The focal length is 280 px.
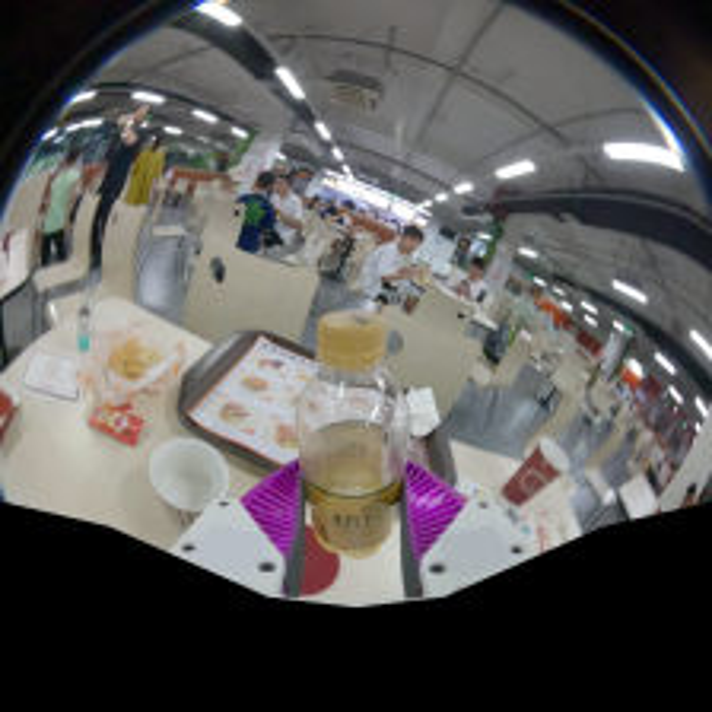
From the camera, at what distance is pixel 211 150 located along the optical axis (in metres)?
4.656

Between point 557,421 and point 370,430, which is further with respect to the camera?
point 557,421

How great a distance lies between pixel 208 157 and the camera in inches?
185.51

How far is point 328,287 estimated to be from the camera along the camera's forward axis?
12.653 feet

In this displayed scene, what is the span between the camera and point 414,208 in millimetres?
6597

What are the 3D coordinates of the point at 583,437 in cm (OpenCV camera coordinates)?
(357.4, 130.8, 311.4)

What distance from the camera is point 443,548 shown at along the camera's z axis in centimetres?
6.7

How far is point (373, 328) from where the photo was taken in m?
0.093

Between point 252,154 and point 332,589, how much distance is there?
23.394 feet

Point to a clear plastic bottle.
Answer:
(351, 440)

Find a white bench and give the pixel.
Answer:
(90, 465)

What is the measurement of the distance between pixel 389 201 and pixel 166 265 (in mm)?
5867

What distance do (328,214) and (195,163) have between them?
14.432ft

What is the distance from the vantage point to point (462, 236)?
6747 mm

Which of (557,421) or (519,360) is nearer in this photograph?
(557,421)

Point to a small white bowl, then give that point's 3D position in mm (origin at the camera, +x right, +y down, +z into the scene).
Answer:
[189,478], at (-177, 130, 229)

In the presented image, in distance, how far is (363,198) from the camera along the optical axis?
21.278ft

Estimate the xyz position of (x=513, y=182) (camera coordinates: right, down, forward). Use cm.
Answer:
(322.3, -355.9, 421.1)

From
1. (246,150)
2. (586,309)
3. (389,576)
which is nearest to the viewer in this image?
(389,576)

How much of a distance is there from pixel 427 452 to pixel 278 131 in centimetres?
697.6
